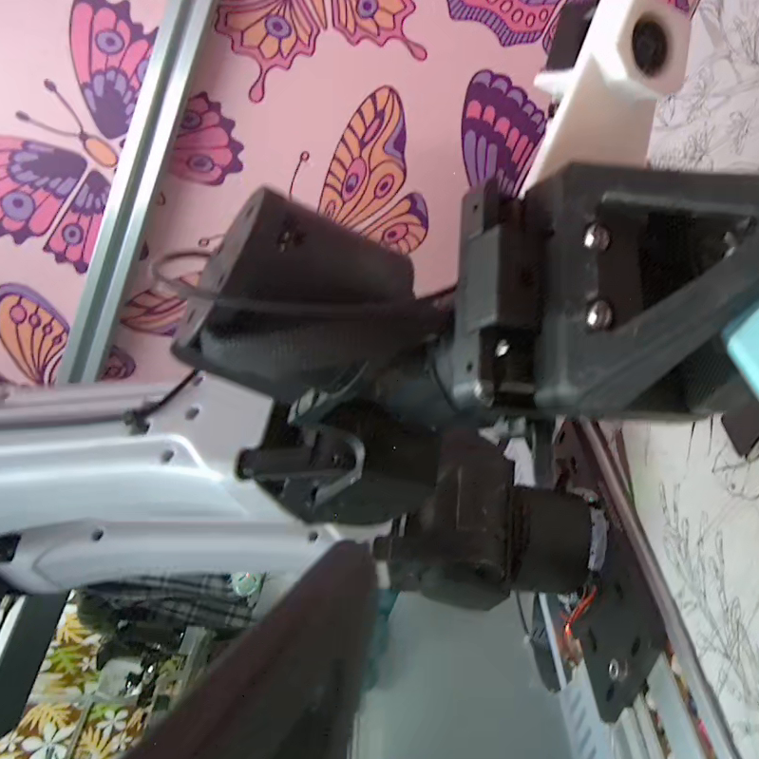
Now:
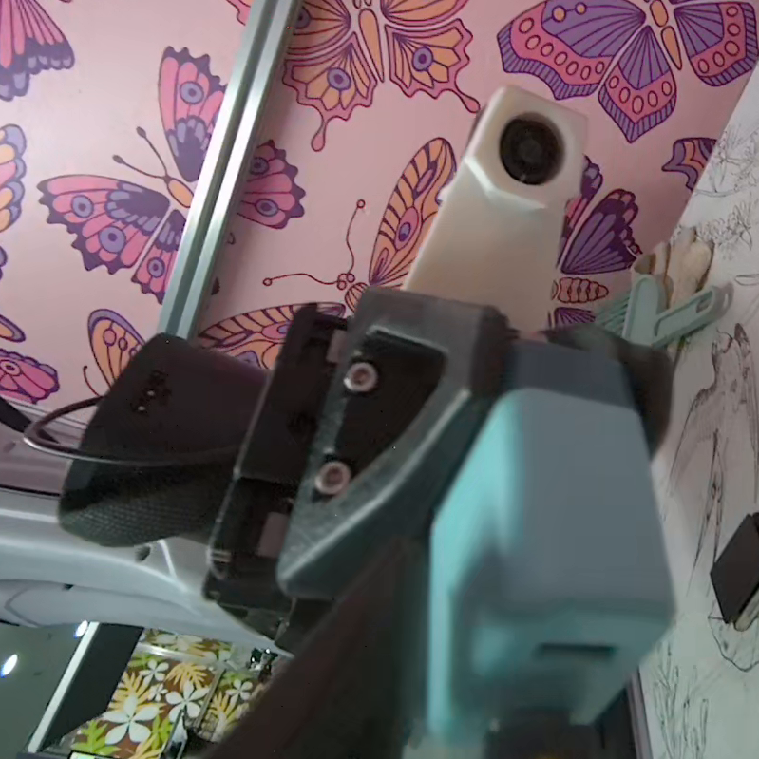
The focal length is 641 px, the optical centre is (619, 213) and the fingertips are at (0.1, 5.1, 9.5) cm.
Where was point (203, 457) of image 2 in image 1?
[358, 310]
